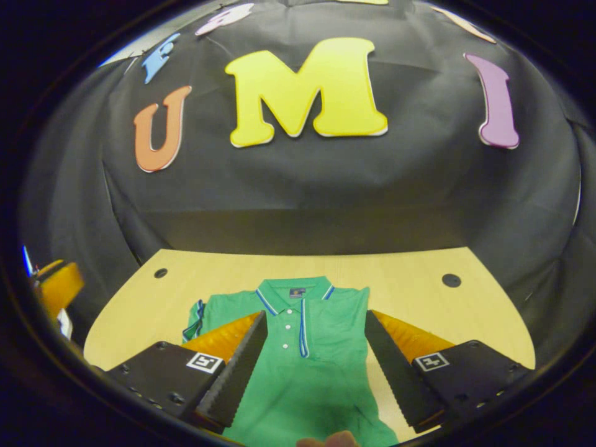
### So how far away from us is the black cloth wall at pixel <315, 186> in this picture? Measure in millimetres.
Roughly 417 mm

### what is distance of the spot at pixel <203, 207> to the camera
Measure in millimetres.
Roughly 500 mm

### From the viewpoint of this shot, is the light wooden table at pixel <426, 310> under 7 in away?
No

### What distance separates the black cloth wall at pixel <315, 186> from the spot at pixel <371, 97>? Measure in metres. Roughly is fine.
Roughly 0.25 m

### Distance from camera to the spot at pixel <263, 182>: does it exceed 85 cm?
No

